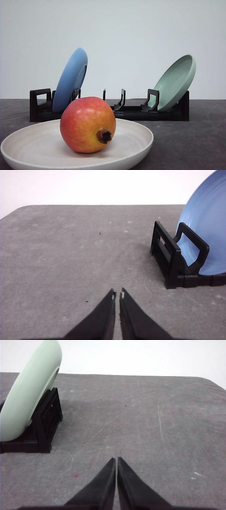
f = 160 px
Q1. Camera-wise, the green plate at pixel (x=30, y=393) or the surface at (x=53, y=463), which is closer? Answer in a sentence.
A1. Of the green plate at pixel (x=30, y=393) and the surface at (x=53, y=463), the shallower in depth is the green plate at pixel (x=30, y=393).

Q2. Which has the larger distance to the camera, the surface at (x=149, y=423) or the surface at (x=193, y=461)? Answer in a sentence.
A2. Between the surface at (x=149, y=423) and the surface at (x=193, y=461), the greater distance from the camera belongs to the surface at (x=149, y=423).

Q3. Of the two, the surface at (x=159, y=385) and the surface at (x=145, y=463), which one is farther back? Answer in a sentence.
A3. Comparing the surface at (x=145, y=463) and the surface at (x=159, y=385), the more distant object is the surface at (x=159, y=385).

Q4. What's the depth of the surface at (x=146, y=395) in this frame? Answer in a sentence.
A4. From the lens, the surface at (x=146, y=395) is about 0.520 meters away.

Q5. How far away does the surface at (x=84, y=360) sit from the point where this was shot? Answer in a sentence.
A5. The surface at (x=84, y=360) lies at roughly 0.655 meters from the camera.

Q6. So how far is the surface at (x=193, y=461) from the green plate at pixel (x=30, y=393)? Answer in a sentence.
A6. distance from the surface at (x=193, y=461) to the green plate at pixel (x=30, y=393) is roughly 0.280 meters

